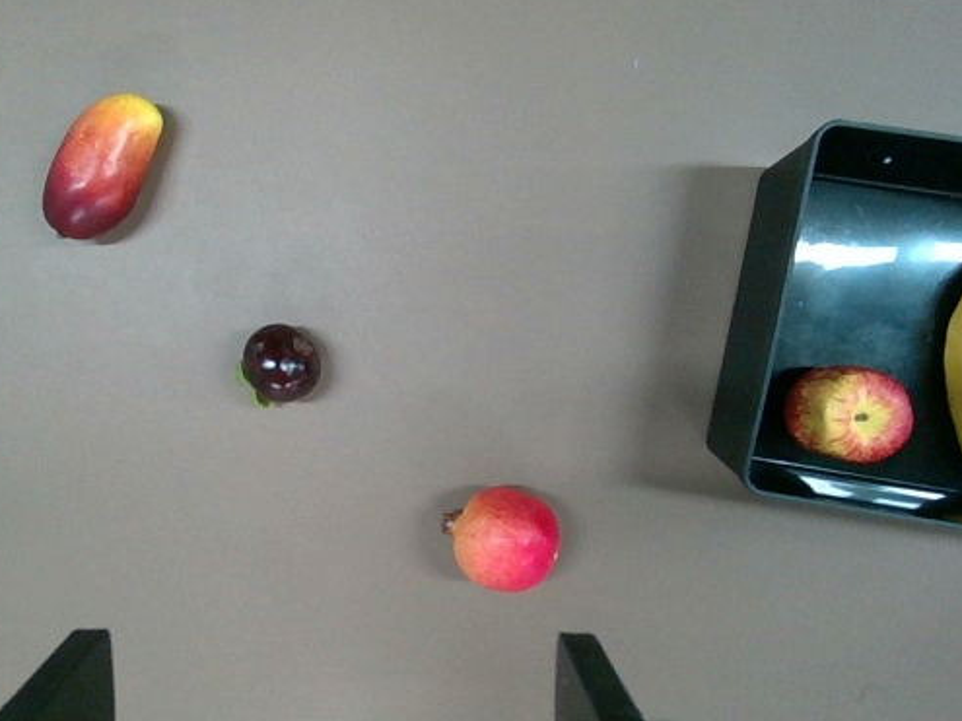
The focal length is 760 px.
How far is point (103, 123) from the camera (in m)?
0.553
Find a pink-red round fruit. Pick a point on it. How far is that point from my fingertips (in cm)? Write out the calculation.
Where the fingertips would meet: at (334, 672), depth ≈ 16.4 cm
Pink-red round fruit: at (506, 539), depth ≈ 54.2 cm
Forward = object depth − fingertip depth = 54.2 − 16.4 = 37.8 cm
Right of the fingertips ≈ 10.0 cm
Down from the fingertips ≈ 4.7 cm
Distance = √(forward² + right² + down²) = √(37.8² + 10.0² + 4.7²) = 39.4 cm
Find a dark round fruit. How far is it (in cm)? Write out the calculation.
Position in the image: (280, 362)
Edge pixels: (241, 364), (321, 364)
Size in the image = 321 − 241 = 80 px
Real size ≈ 6.0 cm
Distance = focal length × real size ÷ size in the image = 760 × 6.0 ÷ 80 = 57.0 cm
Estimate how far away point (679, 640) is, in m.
0.606
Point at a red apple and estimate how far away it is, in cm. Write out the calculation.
Position in the image: (846, 416)
Edge pixels: (849, 368), (849, 461)
Size in the image = 461 − 368 = 93 px
Real size ≈ 6.5 cm
Distance = focal length × real size ÷ size in the image = 760 × 6.5 ÷ 93 = 53.1 cm
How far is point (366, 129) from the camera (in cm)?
58.5
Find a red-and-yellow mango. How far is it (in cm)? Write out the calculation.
Position in the image: (103, 166)
Edge pixels: (70, 238), (132, 93)
Size in the image = √((132 − 70)² + (238 − 93)²) = 158 px
Real size ≈ 11.9 cm
Distance = focal length × real size ÷ size in the image = 760 × 11.9 ÷ 158 = 57.2 cm
